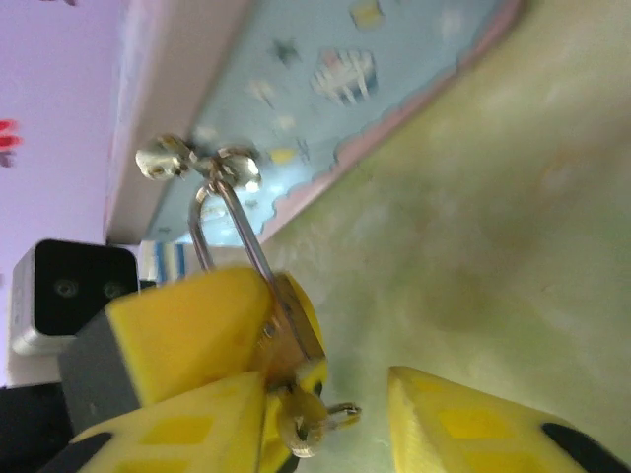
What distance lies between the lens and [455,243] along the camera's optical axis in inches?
4.46

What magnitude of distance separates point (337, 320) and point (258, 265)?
0.224 feet

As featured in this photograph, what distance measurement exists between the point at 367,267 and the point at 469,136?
60 millimetres

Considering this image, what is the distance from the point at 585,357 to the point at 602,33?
0.071 m

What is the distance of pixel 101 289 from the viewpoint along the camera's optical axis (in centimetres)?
16.1

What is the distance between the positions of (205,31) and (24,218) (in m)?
0.657

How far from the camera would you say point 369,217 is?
0.146 meters

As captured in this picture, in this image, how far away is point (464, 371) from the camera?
11.1cm

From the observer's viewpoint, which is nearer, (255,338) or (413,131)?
(255,338)

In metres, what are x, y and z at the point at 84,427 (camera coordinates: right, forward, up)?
(-0.060, 0.098, -0.049)

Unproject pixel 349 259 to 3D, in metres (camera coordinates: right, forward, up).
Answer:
(0.013, 0.156, -0.009)

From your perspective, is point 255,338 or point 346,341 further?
point 346,341

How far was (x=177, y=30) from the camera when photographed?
0.265 feet

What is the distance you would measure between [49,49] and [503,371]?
0.754 metres

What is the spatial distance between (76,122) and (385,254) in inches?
25.96

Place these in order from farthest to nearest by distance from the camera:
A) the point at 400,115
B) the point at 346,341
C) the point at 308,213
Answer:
the point at 308,213, the point at 346,341, the point at 400,115

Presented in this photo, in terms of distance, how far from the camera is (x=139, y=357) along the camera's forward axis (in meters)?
0.088

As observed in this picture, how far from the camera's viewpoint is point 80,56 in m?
0.614

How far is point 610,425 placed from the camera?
8.1cm

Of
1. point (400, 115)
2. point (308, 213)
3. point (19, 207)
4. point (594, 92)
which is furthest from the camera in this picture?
point (19, 207)

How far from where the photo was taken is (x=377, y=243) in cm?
14.2

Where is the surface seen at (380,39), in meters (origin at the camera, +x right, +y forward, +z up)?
(0.015, 0.094, 0.049)
